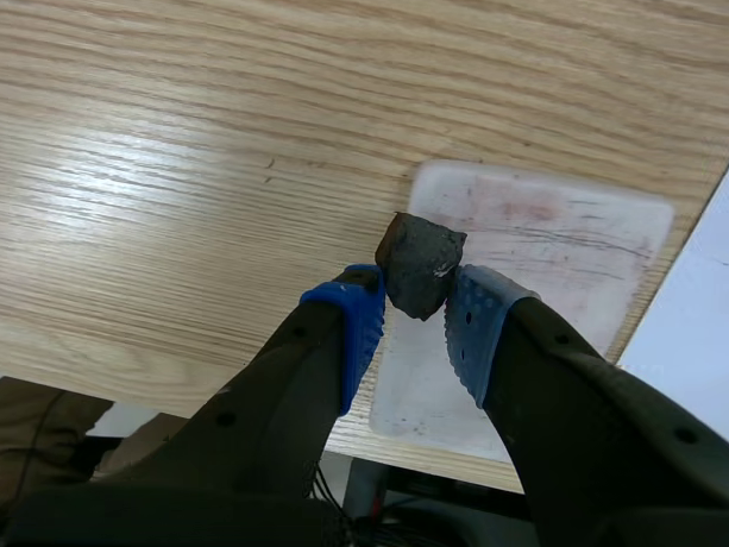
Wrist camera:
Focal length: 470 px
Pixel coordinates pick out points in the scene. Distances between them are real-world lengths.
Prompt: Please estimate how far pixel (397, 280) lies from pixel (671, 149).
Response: My estimate is 7.6 centimeters.

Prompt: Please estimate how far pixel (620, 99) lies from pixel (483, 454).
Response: My estimate is 11.5 centimeters.

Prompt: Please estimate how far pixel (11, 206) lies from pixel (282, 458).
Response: My estimate is 12.8 centimeters.

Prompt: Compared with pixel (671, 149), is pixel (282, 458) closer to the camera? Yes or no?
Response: Yes

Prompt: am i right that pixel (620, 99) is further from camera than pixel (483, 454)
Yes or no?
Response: No

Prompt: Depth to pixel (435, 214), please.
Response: 11.6 centimeters, roughly.

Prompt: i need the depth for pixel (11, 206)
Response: It's roughly 14.7 centimeters from the lens.

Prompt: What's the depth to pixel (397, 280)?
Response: Pixel (397, 280) sits about 13.8 centimeters away.

